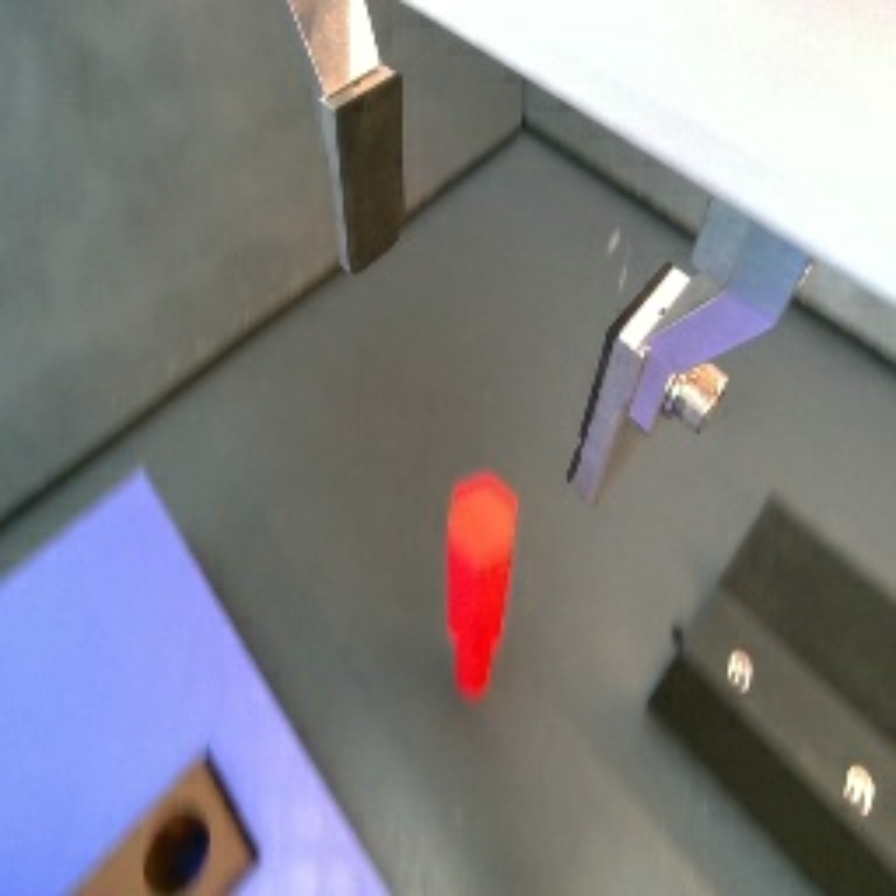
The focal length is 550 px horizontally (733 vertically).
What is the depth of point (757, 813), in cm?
21.0
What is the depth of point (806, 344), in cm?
33.6
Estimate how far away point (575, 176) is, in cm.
42.3
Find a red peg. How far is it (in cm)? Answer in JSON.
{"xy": [484, 509], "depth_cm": 16.9}
